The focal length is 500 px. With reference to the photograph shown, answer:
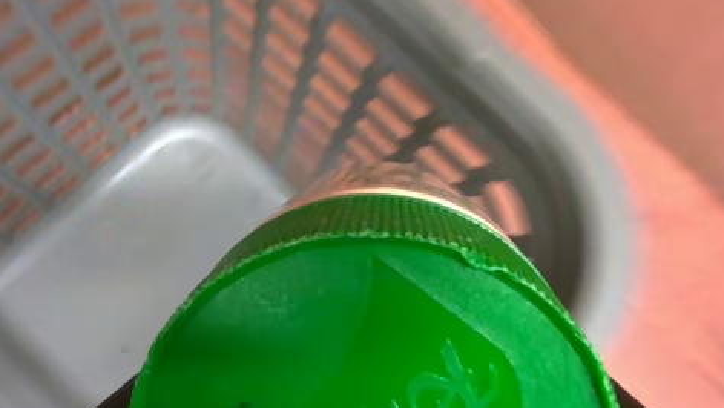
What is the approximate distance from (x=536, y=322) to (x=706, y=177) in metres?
0.597

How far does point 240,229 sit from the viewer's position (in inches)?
16.06

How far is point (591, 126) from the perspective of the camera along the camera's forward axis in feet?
0.634

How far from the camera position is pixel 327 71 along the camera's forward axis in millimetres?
253

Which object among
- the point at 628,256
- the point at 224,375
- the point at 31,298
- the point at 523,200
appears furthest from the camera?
the point at 31,298

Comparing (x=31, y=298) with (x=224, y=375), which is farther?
(x=31, y=298)

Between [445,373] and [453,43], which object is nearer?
[445,373]

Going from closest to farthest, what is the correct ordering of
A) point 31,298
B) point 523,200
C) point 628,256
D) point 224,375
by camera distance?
1. point 224,375
2. point 628,256
3. point 523,200
4. point 31,298

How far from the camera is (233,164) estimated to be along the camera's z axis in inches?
16.58

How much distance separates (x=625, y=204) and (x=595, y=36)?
0.398 m

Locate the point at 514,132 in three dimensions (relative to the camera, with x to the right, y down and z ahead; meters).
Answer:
(0.059, -0.028, 0.197)

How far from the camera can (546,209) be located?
20.1 centimetres

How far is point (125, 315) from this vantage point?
0.372 meters

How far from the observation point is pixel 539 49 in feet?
1.806

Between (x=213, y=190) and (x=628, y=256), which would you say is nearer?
(x=628, y=256)

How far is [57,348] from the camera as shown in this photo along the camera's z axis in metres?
0.356

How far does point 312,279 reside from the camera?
0.062 metres

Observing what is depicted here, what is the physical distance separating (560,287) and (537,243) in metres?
0.023

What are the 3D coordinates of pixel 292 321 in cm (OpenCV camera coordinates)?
(-0.9, 1.5, 6.2)

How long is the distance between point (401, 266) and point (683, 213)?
0.577 meters

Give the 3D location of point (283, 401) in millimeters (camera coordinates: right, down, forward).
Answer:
(-10, 24, 61)

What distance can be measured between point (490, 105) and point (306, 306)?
0.507 feet
